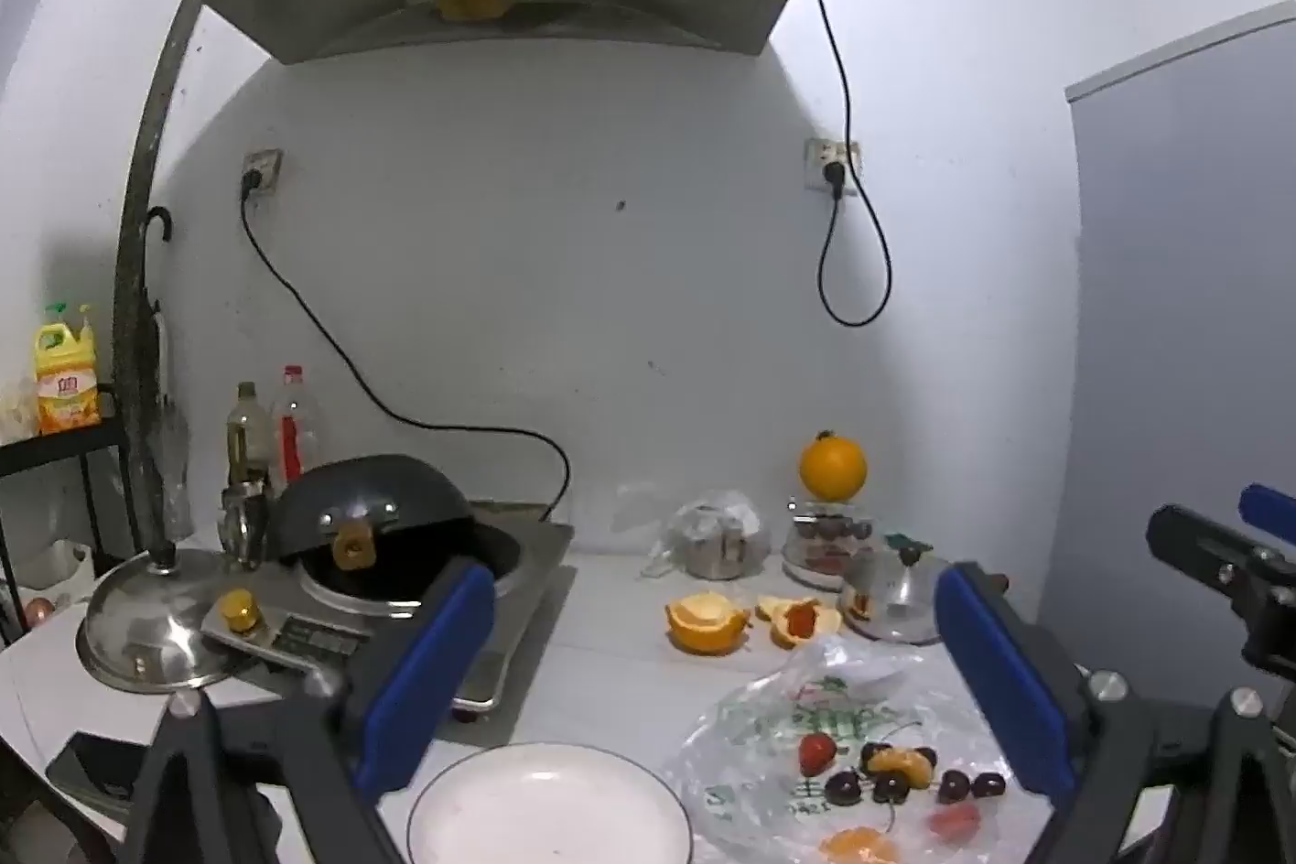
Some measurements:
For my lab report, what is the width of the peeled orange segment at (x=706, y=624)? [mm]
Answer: Approximately 83mm.
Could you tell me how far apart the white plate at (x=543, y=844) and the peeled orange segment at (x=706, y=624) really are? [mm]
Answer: Approximately 311mm.
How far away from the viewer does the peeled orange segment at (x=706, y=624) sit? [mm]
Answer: Approximately 564mm.
